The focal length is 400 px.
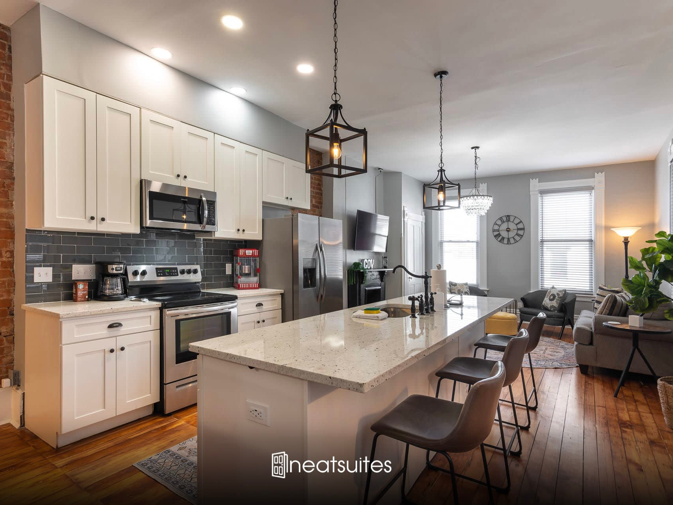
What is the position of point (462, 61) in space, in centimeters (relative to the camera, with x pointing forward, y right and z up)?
(331, 104, 158)

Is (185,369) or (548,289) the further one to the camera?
(548,289)

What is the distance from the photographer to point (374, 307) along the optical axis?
2904mm

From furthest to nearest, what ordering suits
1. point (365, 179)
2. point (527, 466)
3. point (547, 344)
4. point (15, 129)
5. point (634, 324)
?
point (365, 179)
point (547, 344)
point (634, 324)
point (15, 129)
point (527, 466)

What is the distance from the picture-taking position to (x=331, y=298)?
4.69 m

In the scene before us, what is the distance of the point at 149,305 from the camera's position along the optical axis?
9.56ft

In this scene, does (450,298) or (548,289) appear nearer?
(450,298)

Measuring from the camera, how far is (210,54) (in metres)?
3.18

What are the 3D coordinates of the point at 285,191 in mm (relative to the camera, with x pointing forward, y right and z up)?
(4641, -603, 708)

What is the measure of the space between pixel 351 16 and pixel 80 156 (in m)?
2.12

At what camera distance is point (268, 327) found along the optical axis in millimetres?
2150

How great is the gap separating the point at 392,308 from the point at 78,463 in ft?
7.41

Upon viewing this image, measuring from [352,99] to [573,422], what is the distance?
136 inches

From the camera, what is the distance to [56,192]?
2.65 meters

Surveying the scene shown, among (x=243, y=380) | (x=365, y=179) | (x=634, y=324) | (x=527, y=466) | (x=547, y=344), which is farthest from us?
(x=365, y=179)

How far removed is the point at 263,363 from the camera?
4.82 feet

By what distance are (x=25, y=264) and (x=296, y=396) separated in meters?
2.42

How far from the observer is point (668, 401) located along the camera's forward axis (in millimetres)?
2890

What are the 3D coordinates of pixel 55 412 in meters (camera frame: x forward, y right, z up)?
(2.47, -1.76, -1.00)

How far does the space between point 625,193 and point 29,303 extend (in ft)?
26.6

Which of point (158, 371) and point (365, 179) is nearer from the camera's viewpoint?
point (158, 371)

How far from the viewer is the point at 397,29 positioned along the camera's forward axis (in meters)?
2.84

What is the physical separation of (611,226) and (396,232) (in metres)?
3.60
